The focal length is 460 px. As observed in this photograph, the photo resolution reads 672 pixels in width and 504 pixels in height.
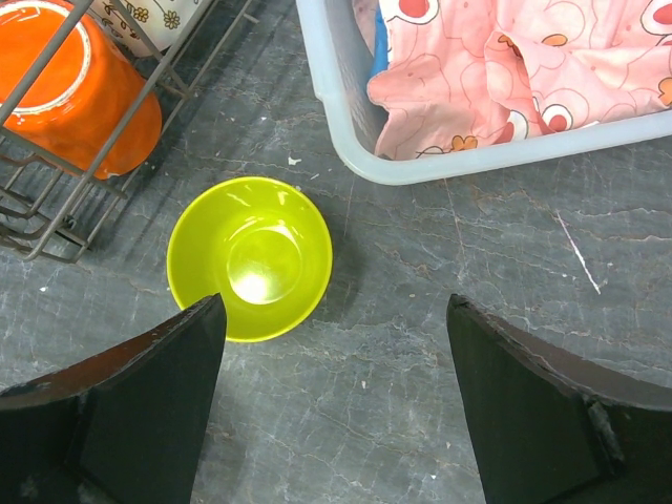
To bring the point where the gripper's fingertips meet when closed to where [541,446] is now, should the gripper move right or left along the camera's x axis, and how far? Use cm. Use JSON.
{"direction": "right", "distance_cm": 3.7}

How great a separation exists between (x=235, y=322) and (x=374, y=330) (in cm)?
10.2

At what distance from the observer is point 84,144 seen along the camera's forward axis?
0.27 m

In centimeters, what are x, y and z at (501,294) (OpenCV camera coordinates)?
(12.4, 3.2, 33.8)

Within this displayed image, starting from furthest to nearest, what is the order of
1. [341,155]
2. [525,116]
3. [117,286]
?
[117,286] > [525,116] > [341,155]

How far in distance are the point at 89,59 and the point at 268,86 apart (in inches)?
6.17

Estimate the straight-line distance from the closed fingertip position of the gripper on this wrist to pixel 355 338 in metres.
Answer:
0.20

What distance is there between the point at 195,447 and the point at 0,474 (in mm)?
69

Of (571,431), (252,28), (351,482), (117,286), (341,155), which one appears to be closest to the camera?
(571,431)

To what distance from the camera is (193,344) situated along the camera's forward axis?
0.12 meters

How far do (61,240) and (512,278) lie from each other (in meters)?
0.36

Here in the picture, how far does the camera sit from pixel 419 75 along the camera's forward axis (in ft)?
1.08

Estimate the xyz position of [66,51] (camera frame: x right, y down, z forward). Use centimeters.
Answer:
(-15.0, -11.1, 25.2)

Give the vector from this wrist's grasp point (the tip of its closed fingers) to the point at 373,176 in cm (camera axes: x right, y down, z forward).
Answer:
(2.1, -5.8, 10.0)

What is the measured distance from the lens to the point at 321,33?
10.78 inches

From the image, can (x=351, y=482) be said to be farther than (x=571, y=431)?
Yes

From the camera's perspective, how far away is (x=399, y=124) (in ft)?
0.97

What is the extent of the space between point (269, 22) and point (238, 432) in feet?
1.11

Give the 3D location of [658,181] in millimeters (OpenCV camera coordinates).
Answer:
(249, -55, 344)

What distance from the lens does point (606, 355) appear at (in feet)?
1.06

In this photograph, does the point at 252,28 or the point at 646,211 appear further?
the point at 252,28

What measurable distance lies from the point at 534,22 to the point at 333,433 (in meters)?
0.34

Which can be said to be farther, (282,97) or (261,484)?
(282,97)

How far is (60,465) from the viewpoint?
0.206ft

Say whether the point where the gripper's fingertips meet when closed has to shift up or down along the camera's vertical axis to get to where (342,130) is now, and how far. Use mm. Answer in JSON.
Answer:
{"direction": "up", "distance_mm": 86}

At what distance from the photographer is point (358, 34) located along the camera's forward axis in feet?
1.19

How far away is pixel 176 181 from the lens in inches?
14.77
